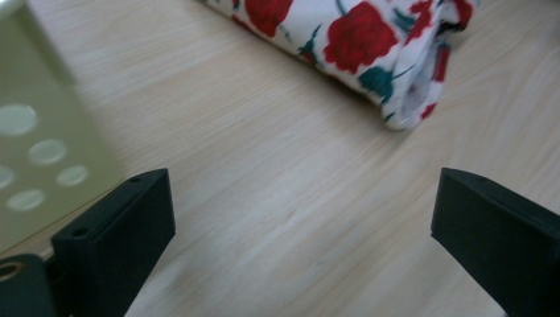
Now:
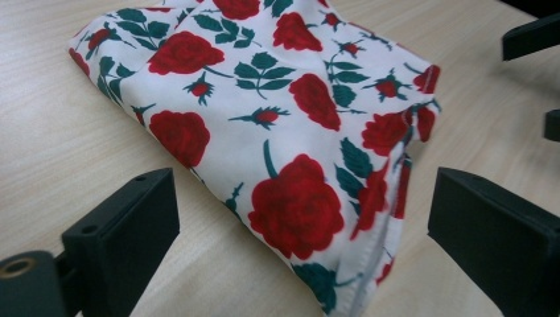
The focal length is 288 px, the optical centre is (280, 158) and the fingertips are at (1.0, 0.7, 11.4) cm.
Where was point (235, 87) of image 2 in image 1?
out of view
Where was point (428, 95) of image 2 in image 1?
out of view
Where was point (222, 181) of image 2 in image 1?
[304, 27]
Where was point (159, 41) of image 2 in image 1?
out of view
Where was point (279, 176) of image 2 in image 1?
[348, 14]
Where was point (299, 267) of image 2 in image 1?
[364, 74]
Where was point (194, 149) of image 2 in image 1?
[282, 8]
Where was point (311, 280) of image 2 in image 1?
[373, 80]
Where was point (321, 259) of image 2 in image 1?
[382, 62]
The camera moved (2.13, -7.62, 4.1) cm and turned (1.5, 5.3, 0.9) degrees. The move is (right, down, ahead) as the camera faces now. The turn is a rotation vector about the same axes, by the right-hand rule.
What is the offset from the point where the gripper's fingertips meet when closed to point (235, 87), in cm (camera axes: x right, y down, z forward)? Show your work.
Match in image 1: out of view, so can't triangulate
Estimated depth ≈ 14.4 cm
Right of the camera = (x - centre x) * depth / focal length = (235 - 280) * 14.4 / 288 = -2.2 cm
Down from the camera = (y - centre y) * depth / focal length = (87 - 158) * 14.4 / 288 = -3.5 cm
Offset = (right, down, depth) - fingertips = (-2.2, -3.5, 14.4) - (1.0, 0.7, 11.4) = (-3.2, -4.2, 3.0) cm
Would the fingertips close on that exact spot? no
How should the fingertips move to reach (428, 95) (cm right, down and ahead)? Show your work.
Match in image 1: out of view, so can't triangulate
Estimated depth ≈ 16.6 cm
Right of the camera = (x - centre x) * depth / focal length = (428 - 280) * 16.6 / 288 = 8.5 cm
Down from the camera = (y - centre y) * depth / focal length = (95 - 158) * 16.6 / 288 = -3.6 cm
Offset = (right, down, depth) - fingertips = (8.5, -3.6, 16.6) - (1.0, 0.7, 11.4) = (7.5, -4.3, 5.2) cm
Would the fingertips close on that exact spot? no
